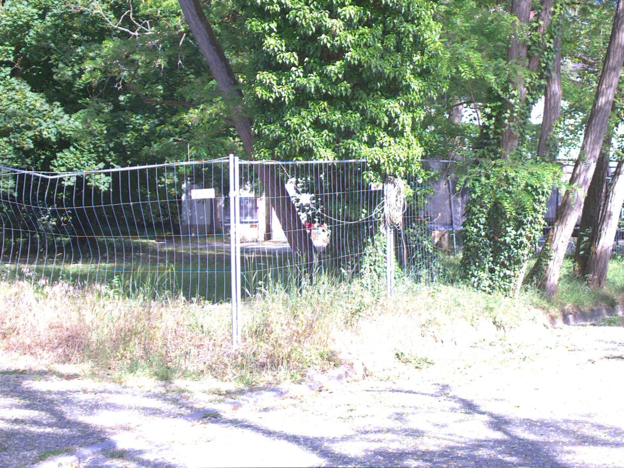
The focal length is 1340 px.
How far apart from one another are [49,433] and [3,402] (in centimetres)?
137

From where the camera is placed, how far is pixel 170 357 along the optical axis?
41.3 feet

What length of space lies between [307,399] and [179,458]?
3.17 metres

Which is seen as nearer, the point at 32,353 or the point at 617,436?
the point at 617,436

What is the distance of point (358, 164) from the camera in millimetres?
15380

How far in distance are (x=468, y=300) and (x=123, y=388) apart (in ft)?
20.8

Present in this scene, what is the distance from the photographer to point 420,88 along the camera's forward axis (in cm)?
1502

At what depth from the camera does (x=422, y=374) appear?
1325 cm

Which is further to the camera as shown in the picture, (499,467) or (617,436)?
(617,436)

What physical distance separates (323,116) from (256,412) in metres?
5.31

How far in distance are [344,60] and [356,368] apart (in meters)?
4.49

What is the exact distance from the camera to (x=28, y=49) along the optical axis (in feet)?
107

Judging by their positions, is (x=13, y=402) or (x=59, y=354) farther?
(x=59, y=354)

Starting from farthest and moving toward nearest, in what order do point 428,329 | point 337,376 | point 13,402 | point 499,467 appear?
point 428,329 > point 337,376 > point 13,402 > point 499,467

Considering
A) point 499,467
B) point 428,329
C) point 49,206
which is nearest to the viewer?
point 499,467

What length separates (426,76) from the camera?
15253 mm

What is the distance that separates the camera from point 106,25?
3305 cm

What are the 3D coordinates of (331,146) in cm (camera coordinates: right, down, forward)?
(22, -98, 1519)

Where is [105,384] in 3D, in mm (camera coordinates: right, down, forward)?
(-1798, 1306, 11642)

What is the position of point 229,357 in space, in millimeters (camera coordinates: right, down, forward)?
(-766, 1146, 12431)

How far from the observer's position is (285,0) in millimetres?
14623

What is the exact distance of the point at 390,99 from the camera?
1529 centimetres

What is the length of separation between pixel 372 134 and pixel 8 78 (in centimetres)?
1828
